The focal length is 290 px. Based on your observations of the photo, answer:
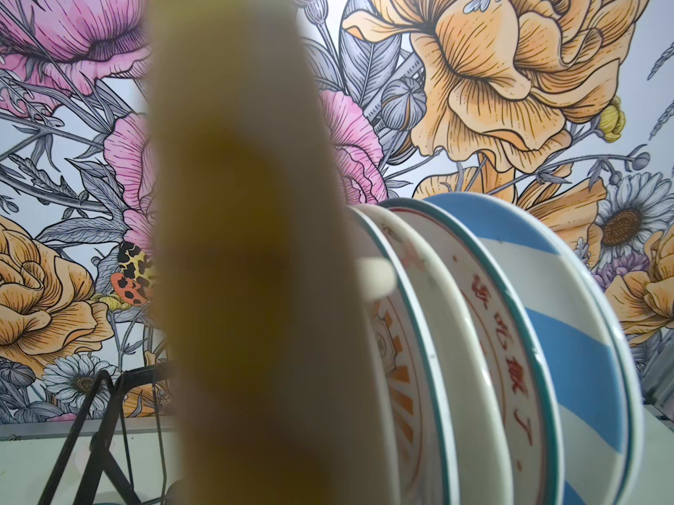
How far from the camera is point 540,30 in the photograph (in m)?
0.321

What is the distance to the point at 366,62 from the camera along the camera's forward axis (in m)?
0.314

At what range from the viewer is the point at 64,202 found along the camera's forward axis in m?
0.329

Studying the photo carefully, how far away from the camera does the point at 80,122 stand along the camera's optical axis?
0.991 ft

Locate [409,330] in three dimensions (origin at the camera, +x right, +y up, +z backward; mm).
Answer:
(25, -26, -99)

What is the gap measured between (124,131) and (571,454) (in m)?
0.435

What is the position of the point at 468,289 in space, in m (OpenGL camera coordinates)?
(0.057, -0.016, -0.127)

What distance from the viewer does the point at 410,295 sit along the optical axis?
0.100 m

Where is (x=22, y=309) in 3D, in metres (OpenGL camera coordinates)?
(-0.445, -0.074, -0.374)

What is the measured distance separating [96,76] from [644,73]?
589 mm

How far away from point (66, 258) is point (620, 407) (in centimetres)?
52.4

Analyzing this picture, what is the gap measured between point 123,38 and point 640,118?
576 mm

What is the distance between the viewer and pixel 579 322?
0.121 m

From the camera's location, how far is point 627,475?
0.110 m

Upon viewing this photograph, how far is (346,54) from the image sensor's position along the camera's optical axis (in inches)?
12.16

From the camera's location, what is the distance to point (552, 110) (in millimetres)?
352

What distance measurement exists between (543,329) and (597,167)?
37.0 cm

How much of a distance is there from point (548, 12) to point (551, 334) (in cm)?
34.3

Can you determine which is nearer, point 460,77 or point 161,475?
point 460,77

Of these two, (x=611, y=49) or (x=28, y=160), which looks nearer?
(x=28, y=160)

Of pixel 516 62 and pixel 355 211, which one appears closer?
pixel 355 211

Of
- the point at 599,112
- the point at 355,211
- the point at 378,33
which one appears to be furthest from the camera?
the point at 599,112

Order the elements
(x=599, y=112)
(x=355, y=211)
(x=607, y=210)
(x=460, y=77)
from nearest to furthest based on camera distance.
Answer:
1. (x=355, y=211)
2. (x=460, y=77)
3. (x=599, y=112)
4. (x=607, y=210)
